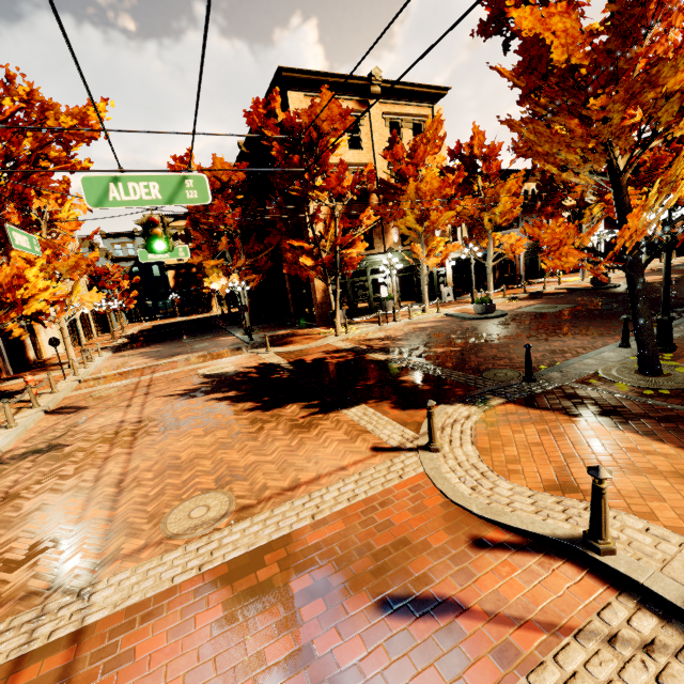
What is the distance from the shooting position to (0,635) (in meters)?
3.52

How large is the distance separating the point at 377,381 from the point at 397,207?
13.9 m

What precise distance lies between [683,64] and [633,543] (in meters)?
6.96

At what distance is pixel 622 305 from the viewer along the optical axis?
15422 mm

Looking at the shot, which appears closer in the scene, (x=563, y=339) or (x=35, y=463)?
(x=35, y=463)

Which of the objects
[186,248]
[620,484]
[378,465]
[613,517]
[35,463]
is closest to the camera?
[613,517]

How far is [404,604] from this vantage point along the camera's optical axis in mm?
3244

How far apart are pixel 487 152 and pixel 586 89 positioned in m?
16.1

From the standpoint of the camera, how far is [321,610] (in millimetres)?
3297

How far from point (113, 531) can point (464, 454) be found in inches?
211

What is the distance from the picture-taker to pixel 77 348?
28484mm

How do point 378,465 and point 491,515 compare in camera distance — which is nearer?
point 491,515

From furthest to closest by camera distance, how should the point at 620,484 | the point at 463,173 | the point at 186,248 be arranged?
the point at 463,173
the point at 186,248
the point at 620,484

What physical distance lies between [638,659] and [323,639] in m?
2.45

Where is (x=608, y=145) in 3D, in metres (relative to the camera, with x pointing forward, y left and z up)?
(6.34, -4.95, 3.64)

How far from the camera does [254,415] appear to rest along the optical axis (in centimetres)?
856

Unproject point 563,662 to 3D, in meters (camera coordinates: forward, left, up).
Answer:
(2.62, -1.70, -2.45)

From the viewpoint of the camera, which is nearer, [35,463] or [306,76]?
[35,463]

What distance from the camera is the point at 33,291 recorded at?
12.1 metres

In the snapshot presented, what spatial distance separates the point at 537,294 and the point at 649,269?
42.5 ft

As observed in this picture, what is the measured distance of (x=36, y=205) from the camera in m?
17.1

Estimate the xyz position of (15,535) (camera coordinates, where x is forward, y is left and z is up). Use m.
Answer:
(5.13, 4.90, -2.91)

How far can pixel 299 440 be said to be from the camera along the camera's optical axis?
6.86 meters
